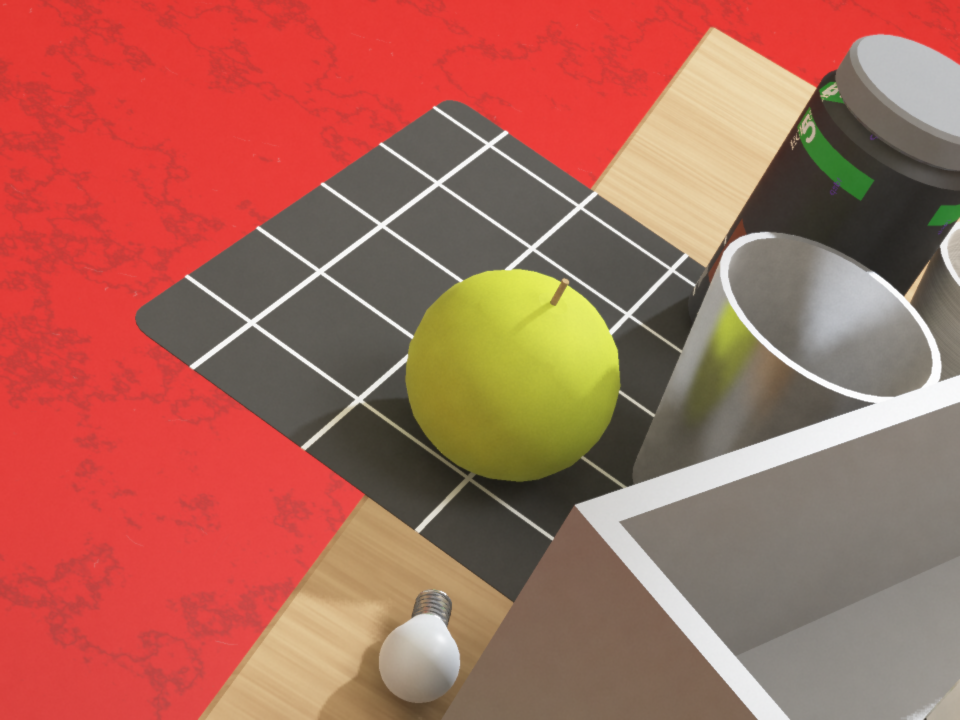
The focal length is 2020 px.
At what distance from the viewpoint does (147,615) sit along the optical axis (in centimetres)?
156.3

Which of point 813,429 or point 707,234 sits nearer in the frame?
point 813,429

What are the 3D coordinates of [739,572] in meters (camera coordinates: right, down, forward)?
(0.080, 0.066, 0.625)

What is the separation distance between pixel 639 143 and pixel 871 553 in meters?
0.29

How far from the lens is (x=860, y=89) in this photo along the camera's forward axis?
2.445ft

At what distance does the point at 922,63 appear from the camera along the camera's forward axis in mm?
773

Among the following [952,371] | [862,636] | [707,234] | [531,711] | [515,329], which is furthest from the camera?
[707,234]

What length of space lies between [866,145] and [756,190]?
0.06 metres

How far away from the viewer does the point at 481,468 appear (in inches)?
26.98

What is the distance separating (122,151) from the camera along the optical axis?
1985 millimetres

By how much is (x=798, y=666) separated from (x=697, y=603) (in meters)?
0.10

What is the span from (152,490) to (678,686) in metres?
1.20

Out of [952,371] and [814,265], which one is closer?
[814,265]

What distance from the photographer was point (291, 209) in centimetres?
78.1

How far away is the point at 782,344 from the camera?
29.33 inches

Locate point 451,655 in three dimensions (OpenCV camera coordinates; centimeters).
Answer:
(-0.9, 8.9, 60.9)

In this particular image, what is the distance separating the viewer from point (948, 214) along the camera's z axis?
29.98 inches
